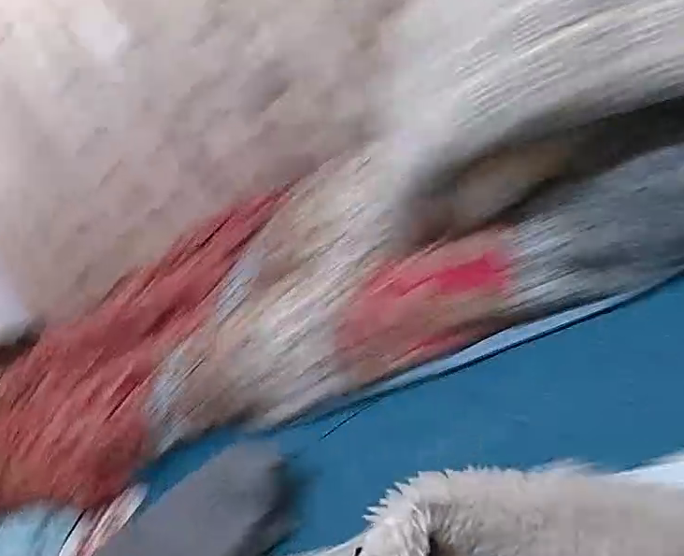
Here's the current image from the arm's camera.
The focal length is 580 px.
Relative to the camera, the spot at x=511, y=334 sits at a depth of 680 mm.
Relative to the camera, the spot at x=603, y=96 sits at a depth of 584 mm.
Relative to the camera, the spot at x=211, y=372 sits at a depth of 938 mm.
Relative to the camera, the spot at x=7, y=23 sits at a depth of 1290 mm.
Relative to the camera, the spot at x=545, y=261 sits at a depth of 664 mm.
